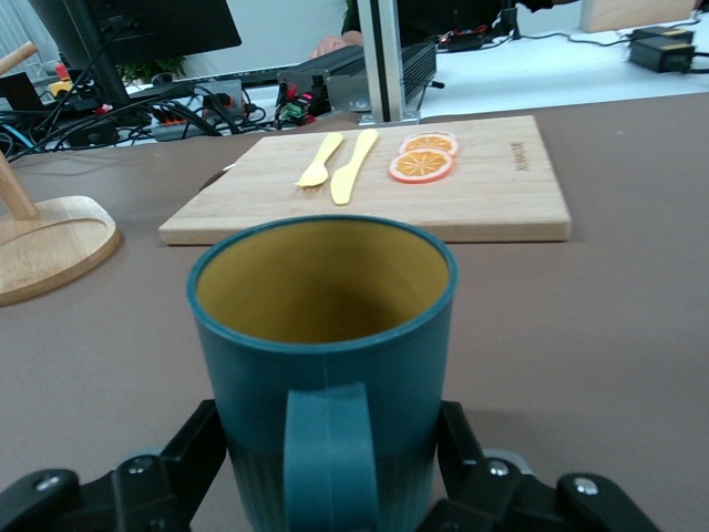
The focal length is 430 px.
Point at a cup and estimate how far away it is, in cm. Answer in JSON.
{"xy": [321, 313], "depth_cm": 15.7}
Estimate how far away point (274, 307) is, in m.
0.149
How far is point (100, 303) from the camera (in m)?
0.317
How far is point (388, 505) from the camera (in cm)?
11.9
